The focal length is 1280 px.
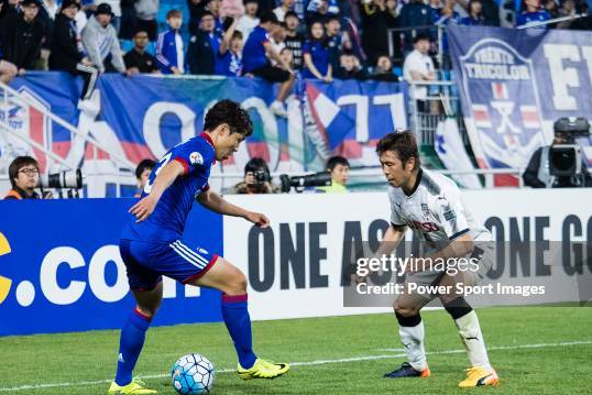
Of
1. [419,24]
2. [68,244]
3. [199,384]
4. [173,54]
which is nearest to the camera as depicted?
[199,384]

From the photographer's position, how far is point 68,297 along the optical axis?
13.3 metres

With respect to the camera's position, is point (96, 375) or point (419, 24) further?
point (419, 24)

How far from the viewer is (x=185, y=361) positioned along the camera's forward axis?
342 inches

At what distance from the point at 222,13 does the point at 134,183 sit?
446cm

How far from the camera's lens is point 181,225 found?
8.82 m

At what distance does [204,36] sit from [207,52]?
25 centimetres

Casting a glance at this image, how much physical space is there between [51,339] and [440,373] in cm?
455

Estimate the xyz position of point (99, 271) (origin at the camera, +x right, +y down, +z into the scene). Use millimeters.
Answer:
(-2075, 779, 13510)

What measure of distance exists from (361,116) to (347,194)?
20.0 ft

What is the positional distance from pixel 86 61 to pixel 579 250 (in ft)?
24.3

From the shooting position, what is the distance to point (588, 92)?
80.1ft

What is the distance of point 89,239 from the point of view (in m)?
13.5

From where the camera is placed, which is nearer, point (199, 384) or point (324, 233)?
point (199, 384)

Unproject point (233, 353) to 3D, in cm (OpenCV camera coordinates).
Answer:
(-57, 143, 1168)

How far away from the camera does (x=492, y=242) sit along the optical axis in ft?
31.0

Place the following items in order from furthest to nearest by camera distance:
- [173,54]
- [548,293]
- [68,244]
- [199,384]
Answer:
1. [173,54]
2. [548,293]
3. [68,244]
4. [199,384]

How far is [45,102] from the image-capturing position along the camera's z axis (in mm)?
17966

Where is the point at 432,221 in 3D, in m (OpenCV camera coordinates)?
(0.99, 0.17, 9.22)

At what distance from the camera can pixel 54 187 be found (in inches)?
562

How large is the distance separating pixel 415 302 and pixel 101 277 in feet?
16.6

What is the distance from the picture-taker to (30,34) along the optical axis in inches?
694

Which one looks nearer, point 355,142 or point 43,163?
point 43,163
